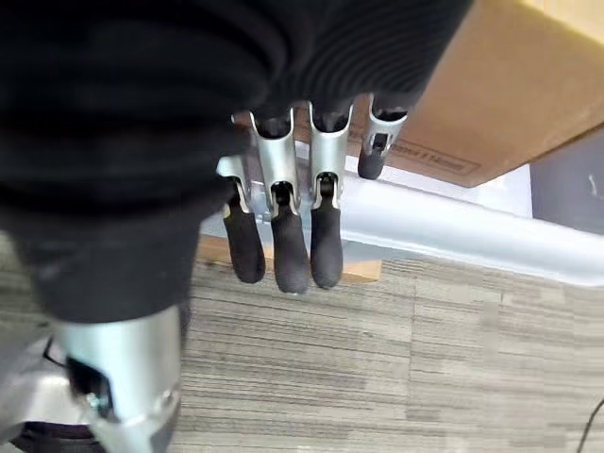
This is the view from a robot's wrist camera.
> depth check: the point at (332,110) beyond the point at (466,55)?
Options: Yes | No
No
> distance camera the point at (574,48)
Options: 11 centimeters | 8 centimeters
11 centimeters
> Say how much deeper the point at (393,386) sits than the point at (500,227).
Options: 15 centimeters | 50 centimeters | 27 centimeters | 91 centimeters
50 centimeters
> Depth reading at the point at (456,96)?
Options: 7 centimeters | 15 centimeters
15 centimeters
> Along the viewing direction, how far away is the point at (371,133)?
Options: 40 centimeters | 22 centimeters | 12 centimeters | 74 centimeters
12 centimeters
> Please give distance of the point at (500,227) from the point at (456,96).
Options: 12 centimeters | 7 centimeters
7 centimeters
